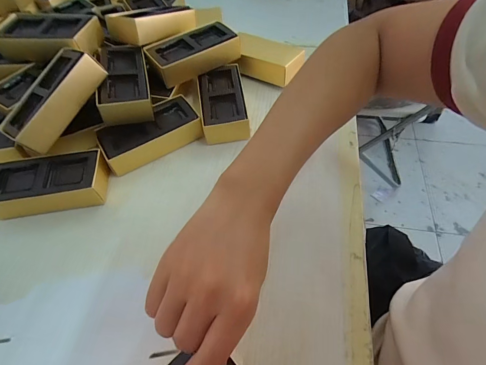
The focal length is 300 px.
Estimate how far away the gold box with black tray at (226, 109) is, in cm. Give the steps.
Opposite edges: (217, 67), (229, 142)
Physical span ≈ 9.8 cm
Apparent span = √((229 − 217)² + (142 − 67)²) = 76 px
Depth = focal length × physical span / apparent span = 300 × 9.8 / 76 = 38.7 cm
